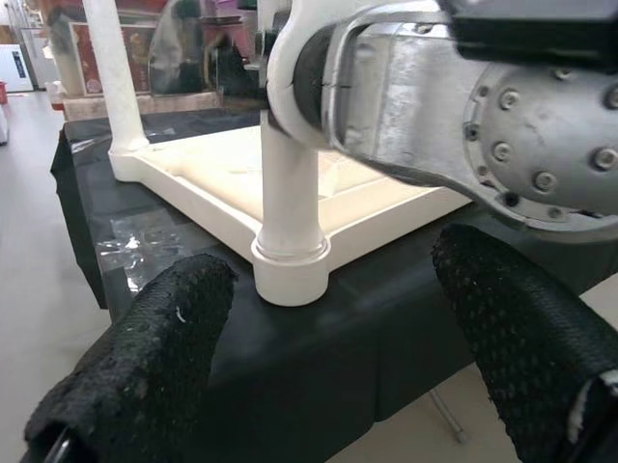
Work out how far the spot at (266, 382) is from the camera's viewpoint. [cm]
about 22.7 cm

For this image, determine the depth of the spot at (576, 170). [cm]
about 8.9 cm

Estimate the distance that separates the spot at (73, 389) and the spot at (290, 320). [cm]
about 20.3 cm

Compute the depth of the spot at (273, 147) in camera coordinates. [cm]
about 22.0 cm

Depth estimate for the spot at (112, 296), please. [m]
about 0.270 m

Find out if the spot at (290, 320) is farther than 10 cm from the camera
yes

